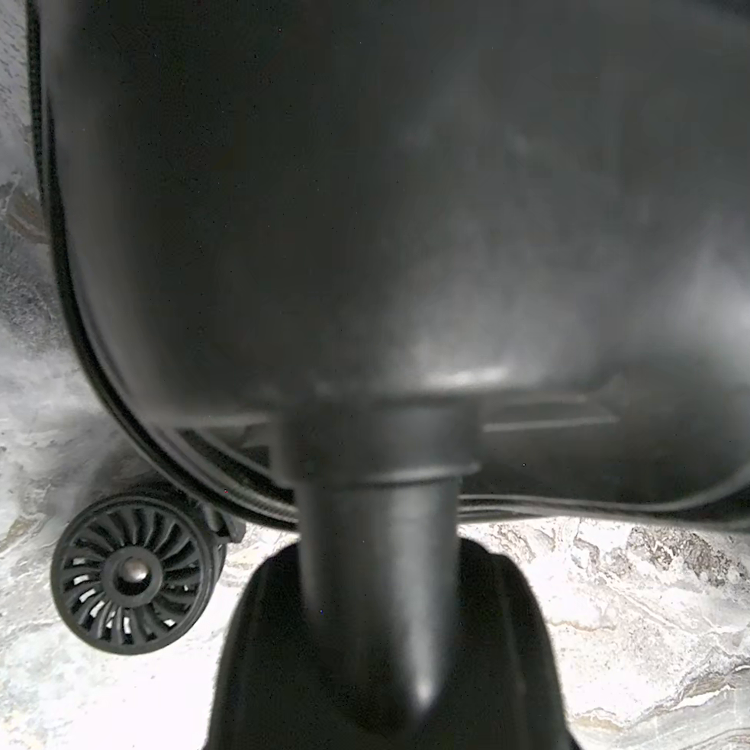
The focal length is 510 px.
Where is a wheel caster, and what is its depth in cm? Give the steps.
Position in the image: (138, 551)
Edge pixels: (79, 513), (191, 626)
Apparent size = √((191 − 79)² + (626 − 513)²) = 159 px
Real size ≈ 5.4 cm
Depth = focal length × real size ÷ apparent size = 510 × 5.4 ÷ 159 = 17.3 cm
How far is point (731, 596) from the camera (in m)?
0.41
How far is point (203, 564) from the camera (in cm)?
18.9
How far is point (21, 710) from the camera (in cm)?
19.5
